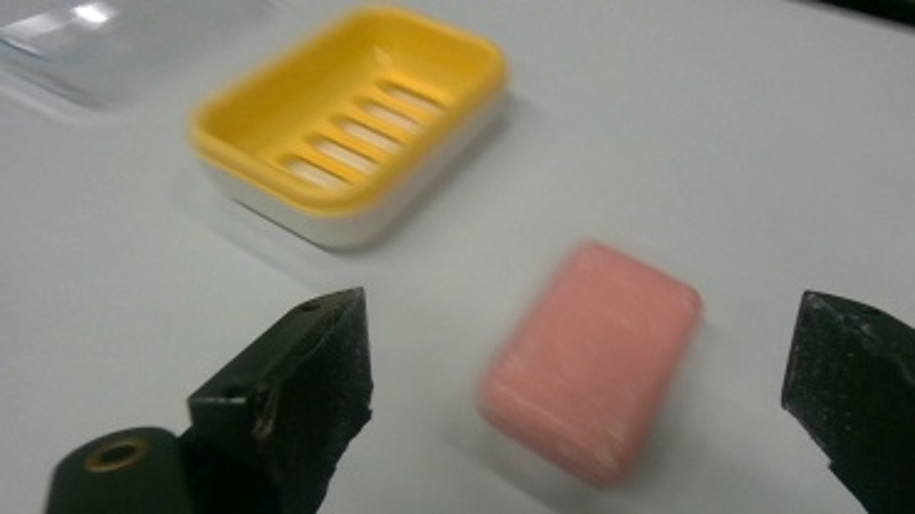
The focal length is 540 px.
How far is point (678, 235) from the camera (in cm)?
23.8
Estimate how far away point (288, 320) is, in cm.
8.3
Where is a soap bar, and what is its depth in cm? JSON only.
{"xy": [594, 359], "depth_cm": 16.7}
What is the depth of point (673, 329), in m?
0.18
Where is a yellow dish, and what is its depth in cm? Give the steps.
Pixel: (352, 117)
Opposite edges: (237, 202), (495, 45)
Size in the image = √((495 − 237)² + (202 − 45)²) = 302 px
Actual size ≈ 13.8 cm
Distance = focal length × actual size ÷ size in the image = 540 × 13.8 ÷ 302 = 24.7 cm
